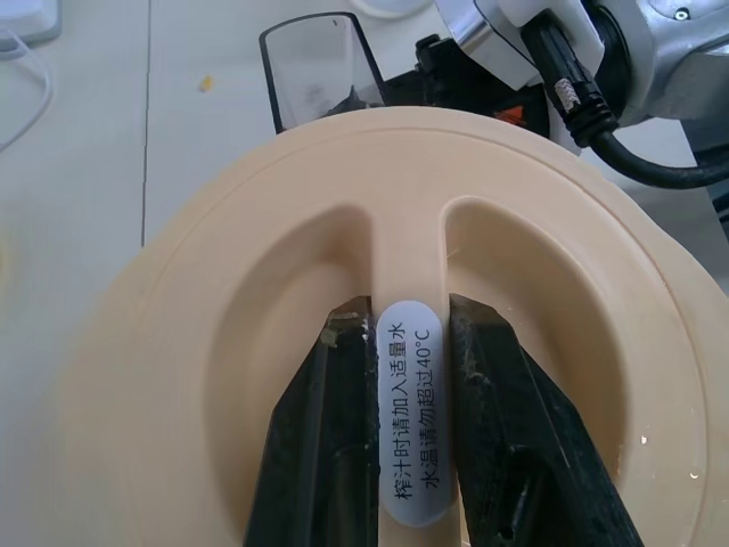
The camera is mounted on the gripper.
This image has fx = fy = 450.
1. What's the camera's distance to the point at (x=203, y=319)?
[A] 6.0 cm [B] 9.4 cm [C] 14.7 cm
B
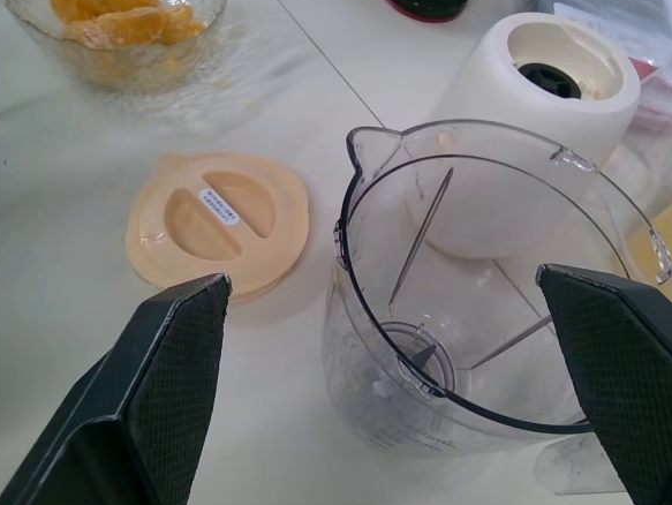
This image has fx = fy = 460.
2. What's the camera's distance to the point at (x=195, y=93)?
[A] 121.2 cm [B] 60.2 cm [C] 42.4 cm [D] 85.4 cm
C
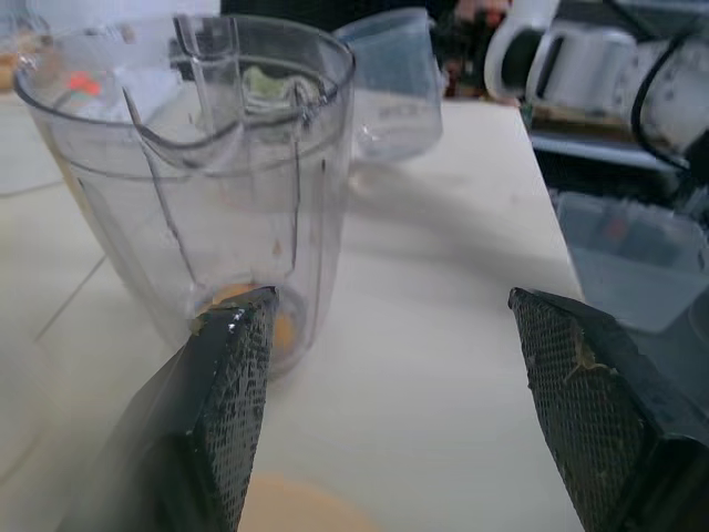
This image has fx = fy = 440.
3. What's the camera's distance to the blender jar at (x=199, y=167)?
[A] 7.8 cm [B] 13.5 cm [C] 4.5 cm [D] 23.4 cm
B
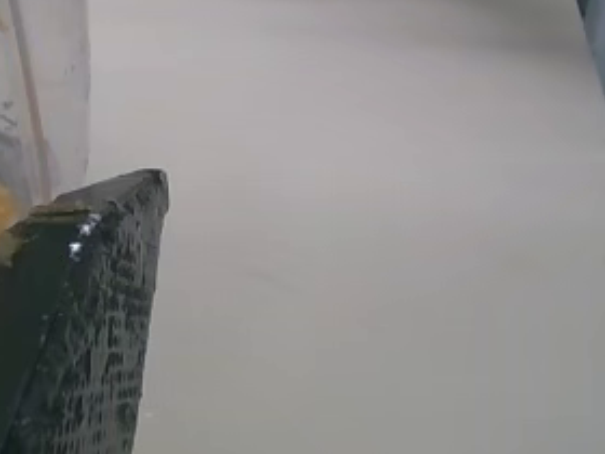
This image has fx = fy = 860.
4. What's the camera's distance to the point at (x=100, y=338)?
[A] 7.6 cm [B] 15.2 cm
A
